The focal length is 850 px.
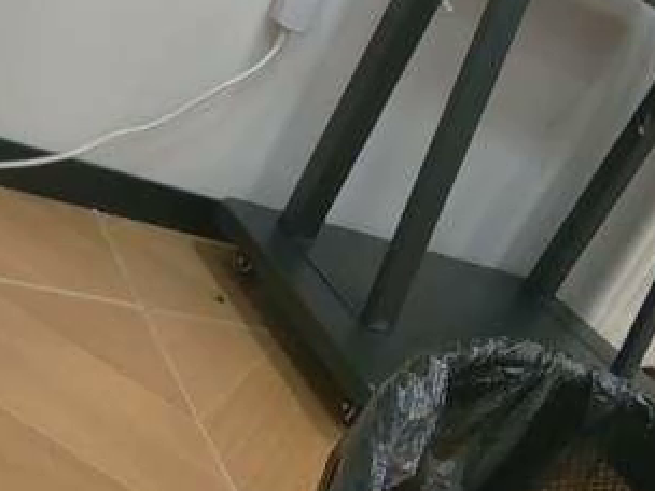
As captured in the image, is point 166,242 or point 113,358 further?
point 166,242

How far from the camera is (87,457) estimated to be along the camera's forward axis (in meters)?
0.673

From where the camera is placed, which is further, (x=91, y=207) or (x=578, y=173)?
(x=578, y=173)

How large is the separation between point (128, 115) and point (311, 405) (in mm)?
435

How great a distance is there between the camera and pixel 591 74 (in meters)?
1.389

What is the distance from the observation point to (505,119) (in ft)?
4.446

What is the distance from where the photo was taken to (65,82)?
1021 mm

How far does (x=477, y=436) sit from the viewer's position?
264mm

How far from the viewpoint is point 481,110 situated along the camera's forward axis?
939mm

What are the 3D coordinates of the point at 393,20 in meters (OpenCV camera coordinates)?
(0.076, -0.262, 1.033)

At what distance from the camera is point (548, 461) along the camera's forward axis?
27.3 cm

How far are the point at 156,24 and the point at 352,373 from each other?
48.5 cm

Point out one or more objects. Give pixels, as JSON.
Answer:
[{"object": "white cord", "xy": [63, 156]}]

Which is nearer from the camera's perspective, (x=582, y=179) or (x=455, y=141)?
(x=455, y=141)

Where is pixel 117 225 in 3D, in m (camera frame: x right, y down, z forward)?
(-0.274, -0.025, 1.110)

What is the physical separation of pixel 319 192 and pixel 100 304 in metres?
0.331

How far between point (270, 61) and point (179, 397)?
0.495 meters

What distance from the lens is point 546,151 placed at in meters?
1.431
